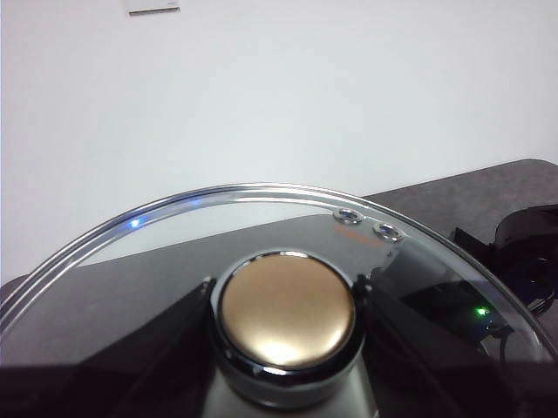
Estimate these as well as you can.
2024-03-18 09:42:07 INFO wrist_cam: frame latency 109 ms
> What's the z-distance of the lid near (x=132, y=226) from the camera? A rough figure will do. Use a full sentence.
The distance from the camera to the lid near (x=132, y=226) comes out to 19 centimetres.
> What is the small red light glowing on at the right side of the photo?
The light is green, on something dark
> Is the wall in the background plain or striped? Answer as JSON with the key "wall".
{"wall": "plain"}
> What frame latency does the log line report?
109 ms
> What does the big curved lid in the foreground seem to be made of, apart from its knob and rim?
Clear glass
